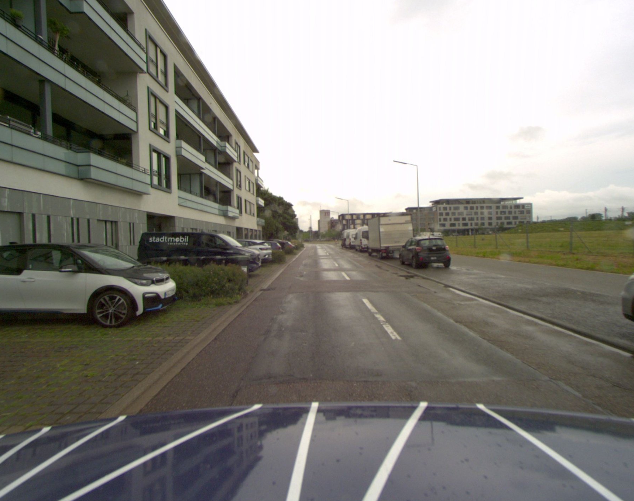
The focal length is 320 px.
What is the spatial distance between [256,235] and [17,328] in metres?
50.2

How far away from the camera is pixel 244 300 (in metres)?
9.01

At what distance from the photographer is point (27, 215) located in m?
11.1

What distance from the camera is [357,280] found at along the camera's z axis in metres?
12.1

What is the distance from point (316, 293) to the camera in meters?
9.73

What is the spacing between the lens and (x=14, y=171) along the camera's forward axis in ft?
34.9

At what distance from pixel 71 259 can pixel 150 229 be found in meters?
16.9

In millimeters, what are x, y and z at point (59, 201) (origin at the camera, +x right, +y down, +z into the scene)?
(-10086, -1922, 12570)

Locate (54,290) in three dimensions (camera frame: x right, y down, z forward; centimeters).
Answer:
(-466, 71, 574)

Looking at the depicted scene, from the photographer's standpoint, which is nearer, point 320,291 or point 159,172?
point 320,291

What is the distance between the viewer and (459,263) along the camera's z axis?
53.2 ft

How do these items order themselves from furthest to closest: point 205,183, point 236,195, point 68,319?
point 236,195 > point 205,183 > point 68,319

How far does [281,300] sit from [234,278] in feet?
4.59

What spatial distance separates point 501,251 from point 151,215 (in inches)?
879

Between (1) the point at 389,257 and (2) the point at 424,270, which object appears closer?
(2) the point at 424,270

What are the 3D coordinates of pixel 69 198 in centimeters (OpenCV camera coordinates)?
(-1006, -214, 1306)

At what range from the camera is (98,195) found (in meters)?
14.8

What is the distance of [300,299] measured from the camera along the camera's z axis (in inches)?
344

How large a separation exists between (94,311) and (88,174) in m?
10.6

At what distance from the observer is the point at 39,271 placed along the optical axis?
6.20 m

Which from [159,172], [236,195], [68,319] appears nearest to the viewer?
[68,319]

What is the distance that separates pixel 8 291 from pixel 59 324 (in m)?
1.03

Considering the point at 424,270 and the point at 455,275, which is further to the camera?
the point at 424,270
